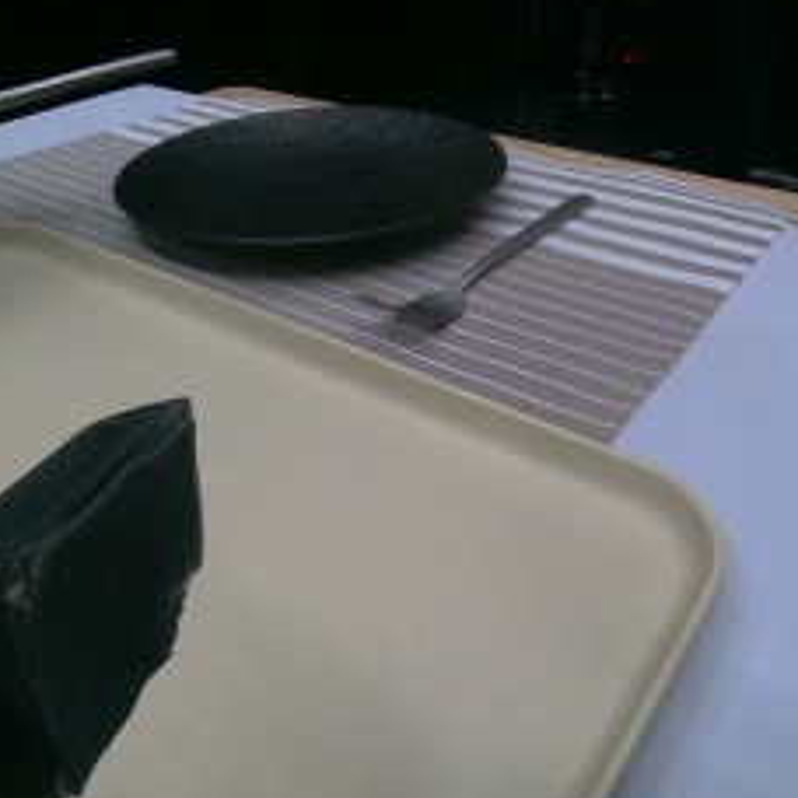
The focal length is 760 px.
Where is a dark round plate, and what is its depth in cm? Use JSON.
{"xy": [309, 176], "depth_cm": 43.6}
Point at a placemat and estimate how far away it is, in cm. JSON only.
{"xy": [589, 313], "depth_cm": 32.1}
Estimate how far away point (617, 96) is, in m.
1.805
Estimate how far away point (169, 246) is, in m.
0.378
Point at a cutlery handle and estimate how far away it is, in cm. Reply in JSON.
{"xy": [579, 201], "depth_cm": 40.5}
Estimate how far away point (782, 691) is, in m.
0.178
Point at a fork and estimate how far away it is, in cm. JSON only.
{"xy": [439, 306], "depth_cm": 32.6}
